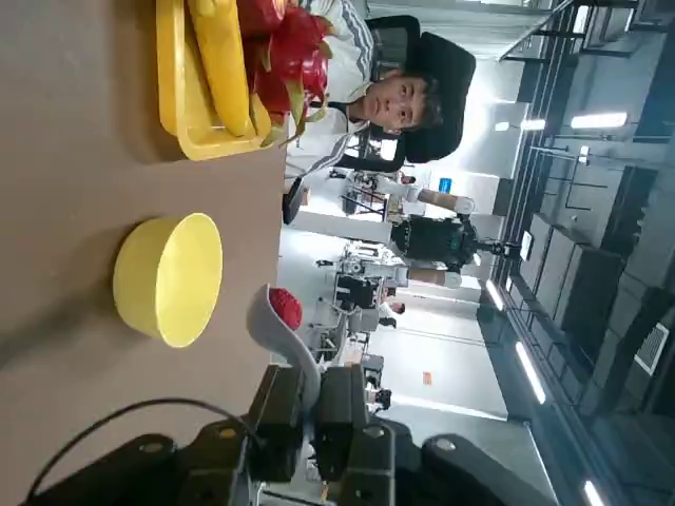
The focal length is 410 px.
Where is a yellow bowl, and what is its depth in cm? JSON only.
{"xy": [168, 277], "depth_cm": 38.6}
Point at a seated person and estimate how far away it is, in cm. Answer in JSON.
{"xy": [392, 96], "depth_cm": 117.4}
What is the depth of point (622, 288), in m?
4.107
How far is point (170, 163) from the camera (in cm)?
38.0
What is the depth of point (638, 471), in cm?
385.7
